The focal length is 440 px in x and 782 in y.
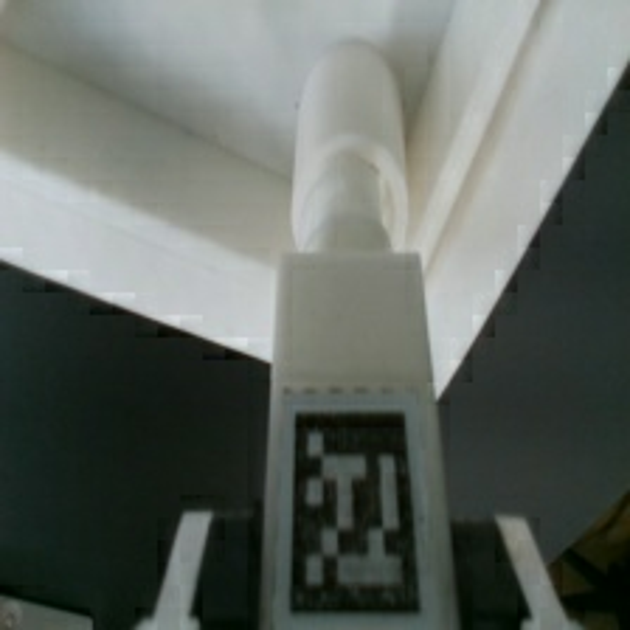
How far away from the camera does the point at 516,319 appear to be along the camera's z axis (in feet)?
0.595

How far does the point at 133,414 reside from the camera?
0.720 feet

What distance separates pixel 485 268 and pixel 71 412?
0.645ft

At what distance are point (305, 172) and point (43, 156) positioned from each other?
0.239ft

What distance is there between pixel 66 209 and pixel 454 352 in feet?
0.393

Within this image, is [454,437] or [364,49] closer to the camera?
[364,49]

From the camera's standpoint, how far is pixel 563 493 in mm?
239

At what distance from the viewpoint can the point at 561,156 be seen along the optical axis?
0.109m

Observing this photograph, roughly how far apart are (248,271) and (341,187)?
0.154ft

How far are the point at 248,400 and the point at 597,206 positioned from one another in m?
0.149

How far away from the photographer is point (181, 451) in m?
0.234

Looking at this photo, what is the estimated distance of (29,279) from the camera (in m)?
0.179

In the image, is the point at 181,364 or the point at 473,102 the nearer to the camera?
the point at 473,102

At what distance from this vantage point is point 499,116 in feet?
0.355

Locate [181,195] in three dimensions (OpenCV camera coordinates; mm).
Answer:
(-41, -19, 133)

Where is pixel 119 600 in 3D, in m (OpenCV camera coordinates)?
(-0.146, 0.119, 0.325)

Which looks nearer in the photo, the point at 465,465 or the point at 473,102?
the point at 473,102

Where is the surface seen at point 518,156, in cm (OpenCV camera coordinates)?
(5.0, -2.2, 11.1)

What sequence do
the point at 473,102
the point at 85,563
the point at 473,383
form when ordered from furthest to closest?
the point at 85,563
the point at 473,383
the point at 473,102

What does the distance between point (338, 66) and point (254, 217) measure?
0.121 ft

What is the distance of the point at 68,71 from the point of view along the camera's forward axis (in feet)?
0.445

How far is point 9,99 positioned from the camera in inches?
4.97

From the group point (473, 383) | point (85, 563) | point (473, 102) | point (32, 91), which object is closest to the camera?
point (473, 102)
